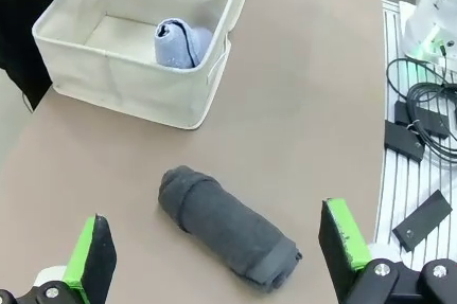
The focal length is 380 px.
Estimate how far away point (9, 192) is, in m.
0.558
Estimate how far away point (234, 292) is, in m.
0.470
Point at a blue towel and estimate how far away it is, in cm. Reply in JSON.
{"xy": [180, 45], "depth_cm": 54.7}
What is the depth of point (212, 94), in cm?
64.1
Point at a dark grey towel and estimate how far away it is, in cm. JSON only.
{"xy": [239, 235], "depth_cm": 44.7}
